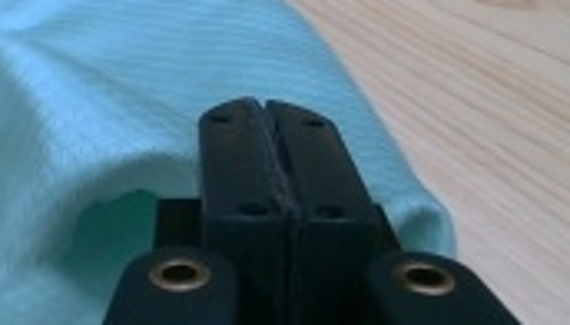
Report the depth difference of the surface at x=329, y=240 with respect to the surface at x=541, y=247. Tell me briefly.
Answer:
About -9.9 cm.
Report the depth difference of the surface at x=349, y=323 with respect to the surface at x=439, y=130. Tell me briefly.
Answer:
About -11.3 cm.
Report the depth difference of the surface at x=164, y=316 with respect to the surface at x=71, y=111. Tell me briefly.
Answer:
About -5.8 cm.
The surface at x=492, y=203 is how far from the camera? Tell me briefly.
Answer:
18.3 cm from the camera.
